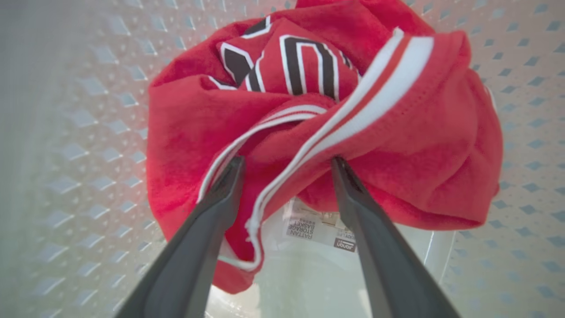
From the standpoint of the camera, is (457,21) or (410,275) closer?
(410,275)

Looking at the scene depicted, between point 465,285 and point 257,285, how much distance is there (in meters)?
0.157

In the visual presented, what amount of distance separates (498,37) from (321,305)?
0.232m

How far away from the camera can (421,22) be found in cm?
14.5

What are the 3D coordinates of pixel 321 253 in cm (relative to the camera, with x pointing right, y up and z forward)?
(3.1, -8.1, 17.3)

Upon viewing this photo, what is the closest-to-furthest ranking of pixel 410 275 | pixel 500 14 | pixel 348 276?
pixel 410 275 < pixel 500 14 < pixel 348 276

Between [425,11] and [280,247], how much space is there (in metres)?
0.202

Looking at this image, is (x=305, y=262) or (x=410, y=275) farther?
(x=305, y=262)

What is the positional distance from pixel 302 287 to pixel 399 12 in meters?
0.213

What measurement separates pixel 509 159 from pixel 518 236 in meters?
0.052

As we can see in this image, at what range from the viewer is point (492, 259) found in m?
0.142

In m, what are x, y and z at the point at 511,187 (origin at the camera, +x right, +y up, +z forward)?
(0.158, -0.024, 0.142)

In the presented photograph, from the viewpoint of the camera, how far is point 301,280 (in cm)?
17.1

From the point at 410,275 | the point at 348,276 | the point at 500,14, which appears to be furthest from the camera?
the point at 348,276

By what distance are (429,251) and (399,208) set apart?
0.324ft

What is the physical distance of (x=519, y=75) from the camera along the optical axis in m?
0.138

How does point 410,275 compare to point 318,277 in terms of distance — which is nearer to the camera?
point 410,275

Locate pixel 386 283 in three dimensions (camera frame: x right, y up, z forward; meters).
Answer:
(0.028, -0.036, 0.058)

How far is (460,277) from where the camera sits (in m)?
0.158

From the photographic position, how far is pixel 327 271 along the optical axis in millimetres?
171

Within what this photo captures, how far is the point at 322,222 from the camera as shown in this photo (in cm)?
17.4

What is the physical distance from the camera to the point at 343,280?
170mm

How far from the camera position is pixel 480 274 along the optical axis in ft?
0.478
